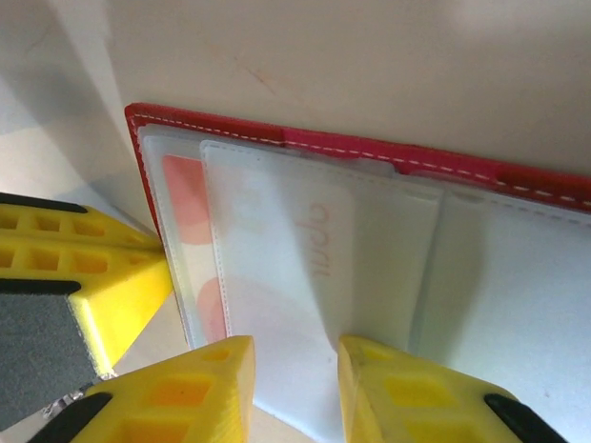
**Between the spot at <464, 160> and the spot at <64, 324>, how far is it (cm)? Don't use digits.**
eleven centimetres

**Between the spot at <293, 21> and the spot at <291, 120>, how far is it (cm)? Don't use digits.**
two centimetres

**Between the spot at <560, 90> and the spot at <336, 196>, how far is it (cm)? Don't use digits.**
four centimetres

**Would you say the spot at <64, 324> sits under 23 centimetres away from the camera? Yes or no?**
yes

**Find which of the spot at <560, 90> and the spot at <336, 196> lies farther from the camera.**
the spot at <336, 196>

